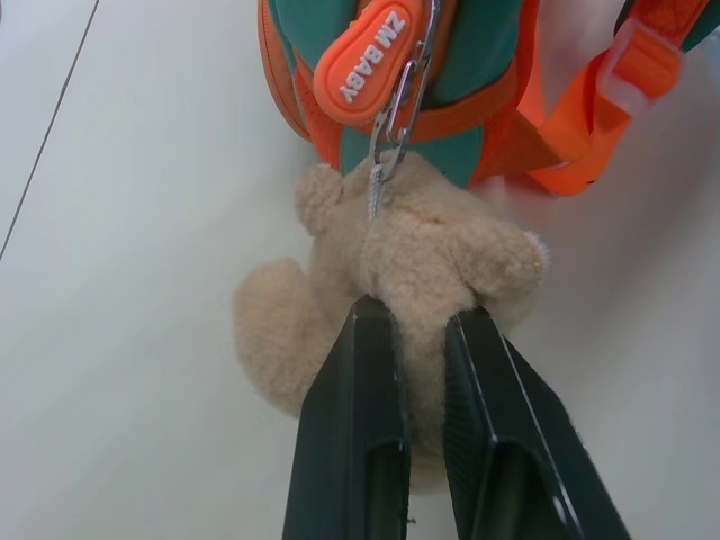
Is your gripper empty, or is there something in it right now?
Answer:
It isn't empty; a tan plush toy is between its jaws.
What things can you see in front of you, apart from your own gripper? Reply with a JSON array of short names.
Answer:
["tan plush toy", "metal clip", "teal and orange bag", "orange ZM BABY tag", "white surface"]
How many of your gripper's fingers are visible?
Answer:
Two of my gripper's fingers are visible.
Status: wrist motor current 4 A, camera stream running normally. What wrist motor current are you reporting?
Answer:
4 A
Is point (344, 227) more distant from the camera than 5cm? Write 1 for yes and 0 for no.
Answer:
1
